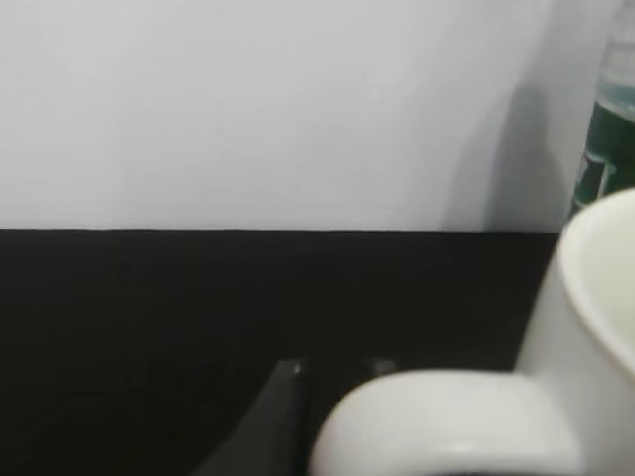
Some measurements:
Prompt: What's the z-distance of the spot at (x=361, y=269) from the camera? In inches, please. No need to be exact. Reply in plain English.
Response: Its depth is about 10 in.

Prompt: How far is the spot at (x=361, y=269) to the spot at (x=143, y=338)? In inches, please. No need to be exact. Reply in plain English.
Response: About 3 in, straight-line.

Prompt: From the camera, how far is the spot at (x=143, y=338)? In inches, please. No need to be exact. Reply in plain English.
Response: About 8 in from the camera.

